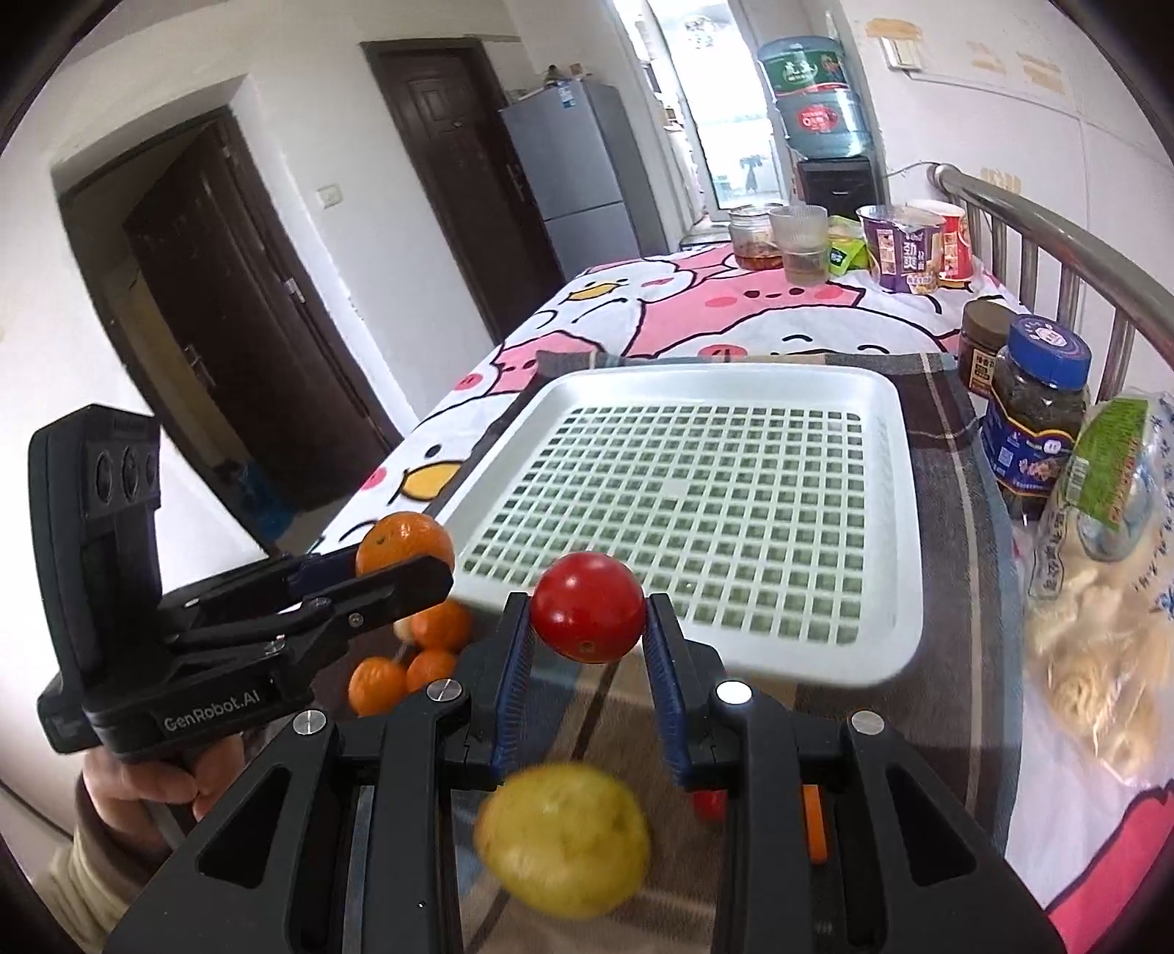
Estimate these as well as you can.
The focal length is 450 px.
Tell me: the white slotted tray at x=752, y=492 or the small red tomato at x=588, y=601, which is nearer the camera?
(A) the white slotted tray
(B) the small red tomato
B
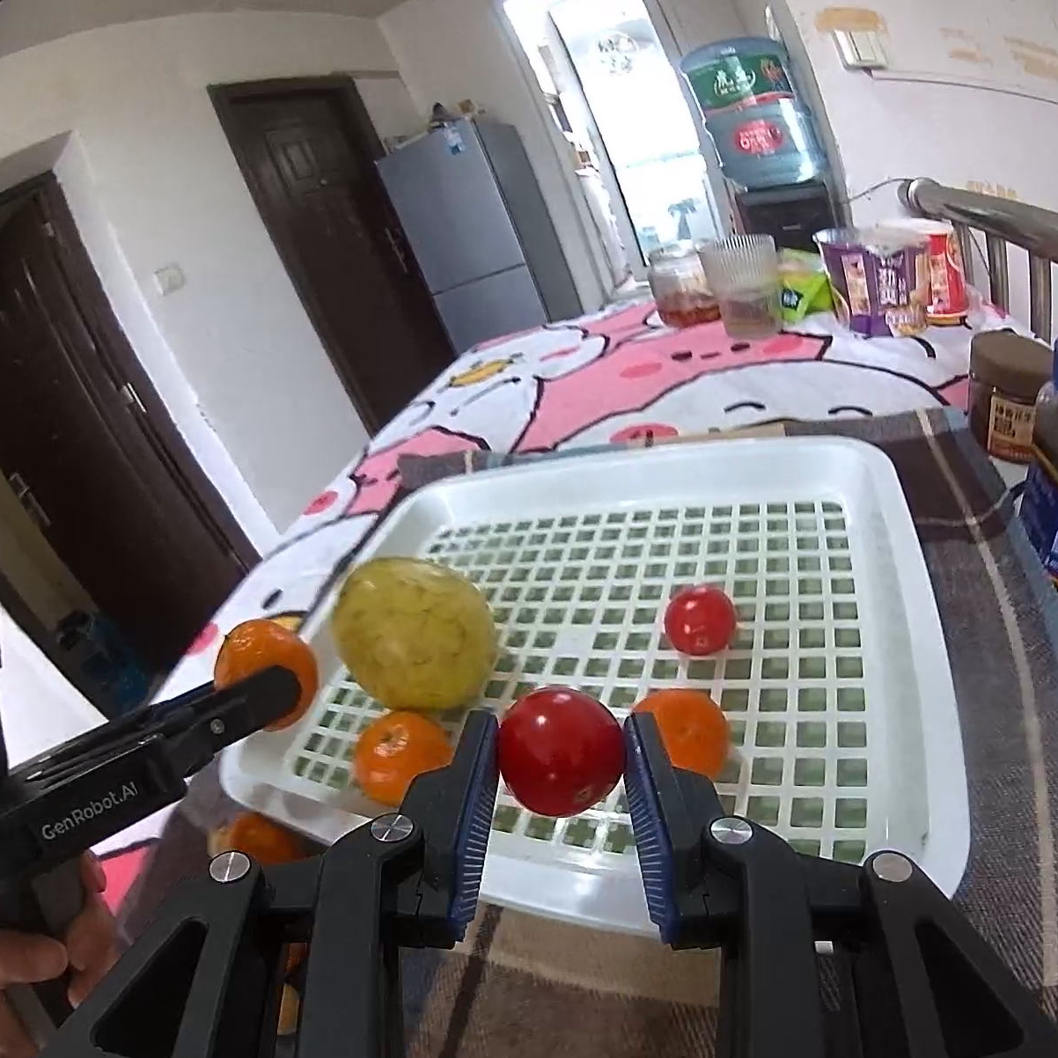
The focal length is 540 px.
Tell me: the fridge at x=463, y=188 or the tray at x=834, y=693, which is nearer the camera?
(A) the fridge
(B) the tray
B
